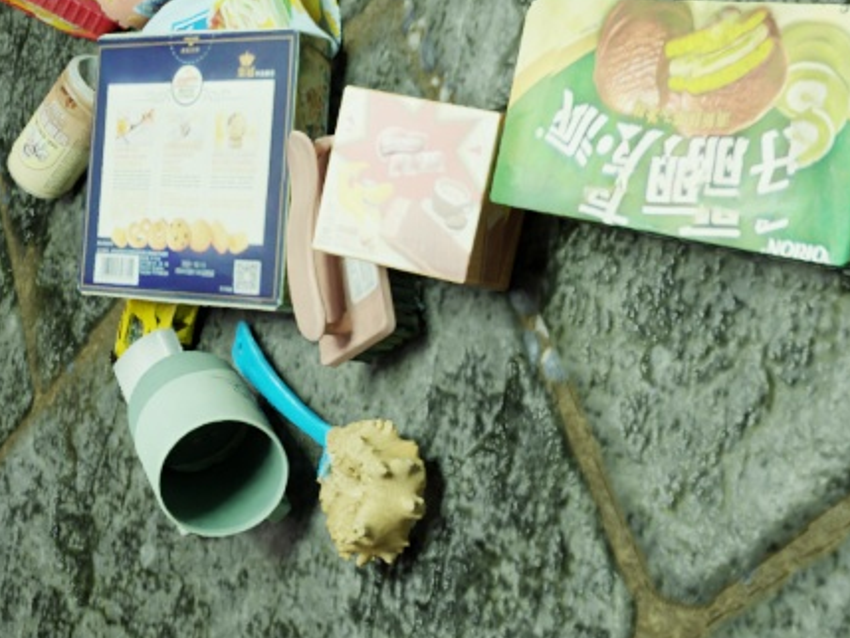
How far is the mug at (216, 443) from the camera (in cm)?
114.5
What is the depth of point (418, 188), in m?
0.970
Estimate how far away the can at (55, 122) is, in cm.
144.5
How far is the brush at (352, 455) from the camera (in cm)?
111.9
